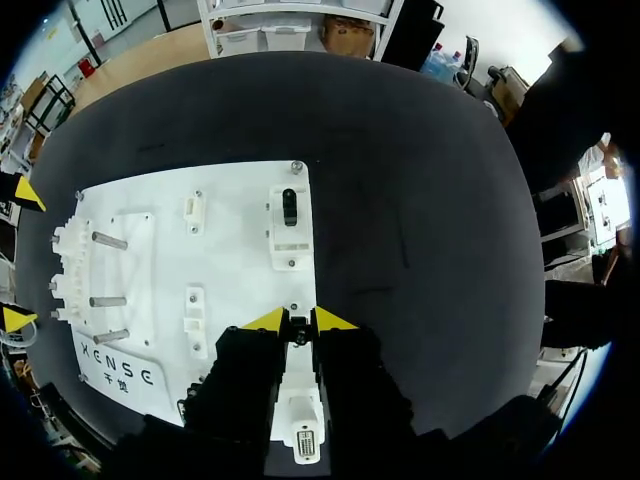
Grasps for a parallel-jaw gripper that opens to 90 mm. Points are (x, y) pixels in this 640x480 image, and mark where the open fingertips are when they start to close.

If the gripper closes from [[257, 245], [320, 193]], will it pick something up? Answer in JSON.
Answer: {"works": true}

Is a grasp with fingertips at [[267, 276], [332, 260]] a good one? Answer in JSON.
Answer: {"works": false, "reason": "slips"}

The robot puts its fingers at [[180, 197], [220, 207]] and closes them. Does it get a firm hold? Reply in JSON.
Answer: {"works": true}

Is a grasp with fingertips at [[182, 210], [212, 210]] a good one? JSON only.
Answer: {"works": true}

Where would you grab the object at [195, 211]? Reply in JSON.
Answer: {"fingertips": [[180, 208], [215, 207]]}

